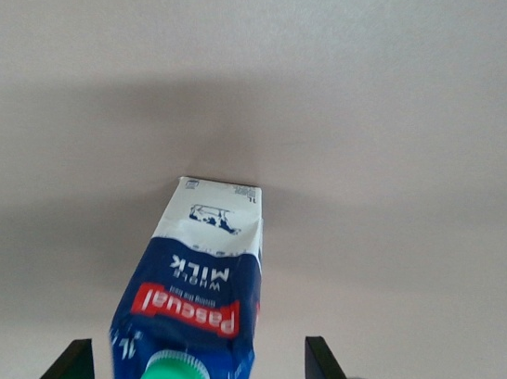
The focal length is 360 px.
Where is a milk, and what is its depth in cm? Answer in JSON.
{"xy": [202, 295], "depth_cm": 19.8}
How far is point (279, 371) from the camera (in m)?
0.422
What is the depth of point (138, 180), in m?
0.331
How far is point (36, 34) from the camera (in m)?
0.284
